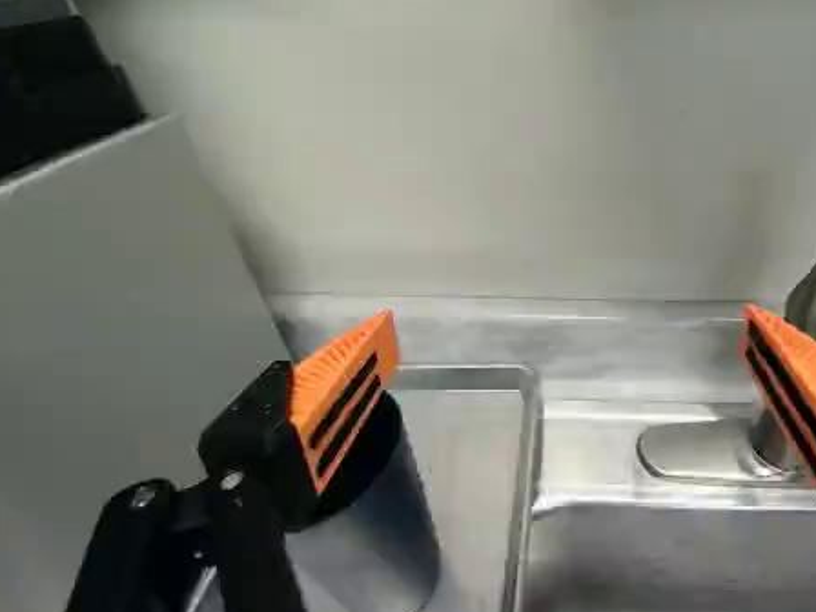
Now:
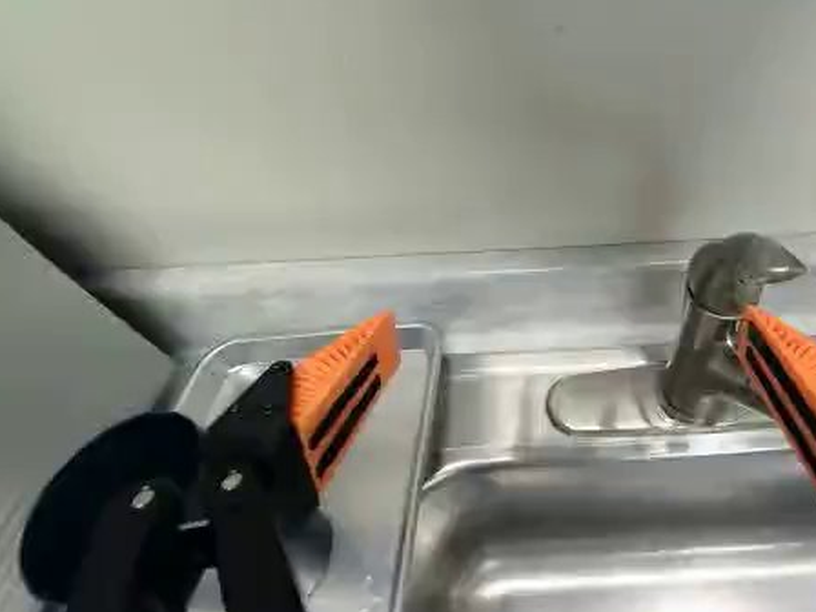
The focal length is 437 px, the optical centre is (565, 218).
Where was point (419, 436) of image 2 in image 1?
[520, 472]
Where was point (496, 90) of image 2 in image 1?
[626, 159]
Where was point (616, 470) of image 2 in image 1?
[712, 519]
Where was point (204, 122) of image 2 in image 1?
[395, 172]
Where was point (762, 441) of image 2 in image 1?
out of view
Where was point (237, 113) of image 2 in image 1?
[423, 166]
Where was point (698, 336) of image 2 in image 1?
hidden
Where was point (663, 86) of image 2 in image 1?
[759, 163]
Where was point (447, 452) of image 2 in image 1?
[546, 489]
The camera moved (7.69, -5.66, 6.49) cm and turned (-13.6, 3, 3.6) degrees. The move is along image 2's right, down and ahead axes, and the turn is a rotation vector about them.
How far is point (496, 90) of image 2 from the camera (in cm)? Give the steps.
Same point in image 1: (626, 159)
Lens distortion: small
Without the rotation = (626, 159) rotated by (13.6, -3, -3.6) degrees = (598, 45)
Parallax in x = 598 - 496 = 102 px
Pixels from centre = 598 - 565 = 33 px
Depth = (focal length * move right - pixels from centre * move ahead) / parallax = (437 * 7.69 - 33 * 6.49) / 102 = (3360.53 - 214.17) / 102 = 3146.36 / 102 = 30.8 cm
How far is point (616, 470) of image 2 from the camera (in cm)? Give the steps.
Same point in image 1: (712, 519)
Lens distortion: small
Without the rotation = (712, 519) rotated by (13.6, -3, -3.6) degrees = (685, 375)
Parallax in y = 375 - 470 = -95 px
Pixels from centre = 375 - 218 = 157 px
Depth = (focal length * move down - pixels from centre * move ahead) / parallax = (437 * (-5.66) - 157 * 6.49) / (-95) = (-2473.42 - 1018.93) / (-95) = -3492.35 / (-95) = 36.8 cm
